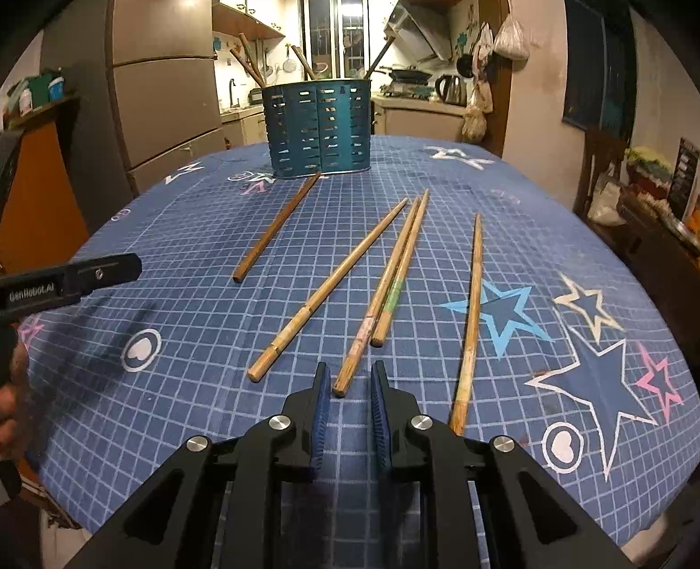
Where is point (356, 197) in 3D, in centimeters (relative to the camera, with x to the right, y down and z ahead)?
(0.8, -9.6, 29.4)

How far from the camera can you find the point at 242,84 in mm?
2132

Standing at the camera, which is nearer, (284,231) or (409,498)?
(409,498)

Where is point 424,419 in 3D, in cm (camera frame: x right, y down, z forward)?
(2.2, 3.9, 7.1)

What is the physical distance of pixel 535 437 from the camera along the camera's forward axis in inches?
3.67

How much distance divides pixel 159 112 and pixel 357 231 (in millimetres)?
866

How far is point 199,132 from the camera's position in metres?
0.816

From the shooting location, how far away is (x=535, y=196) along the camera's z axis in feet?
1.075

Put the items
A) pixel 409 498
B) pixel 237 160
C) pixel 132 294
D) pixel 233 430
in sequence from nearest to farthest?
pixel 409 498
pixel 233 430
pixel 132 294
pixel 237 160

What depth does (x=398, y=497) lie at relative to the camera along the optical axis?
0.272 feet

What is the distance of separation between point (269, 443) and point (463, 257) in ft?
0.625

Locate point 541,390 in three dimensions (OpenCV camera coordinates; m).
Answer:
(0.102, 0.055, 0.112)

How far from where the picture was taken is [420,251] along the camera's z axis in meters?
0.209

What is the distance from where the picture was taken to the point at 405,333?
0.486 feet

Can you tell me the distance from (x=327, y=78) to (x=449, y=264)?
11.455 feet

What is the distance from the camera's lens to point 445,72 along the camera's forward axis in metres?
1.585

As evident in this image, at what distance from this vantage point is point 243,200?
31.3 centimetres

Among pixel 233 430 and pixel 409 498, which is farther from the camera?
pixel 233 430

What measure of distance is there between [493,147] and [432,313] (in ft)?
4.486

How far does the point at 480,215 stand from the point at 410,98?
1.872 metres

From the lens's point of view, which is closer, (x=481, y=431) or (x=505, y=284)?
(x=481, y=431)

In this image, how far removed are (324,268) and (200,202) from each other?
247 mm

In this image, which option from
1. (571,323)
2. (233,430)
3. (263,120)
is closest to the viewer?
(233,430)
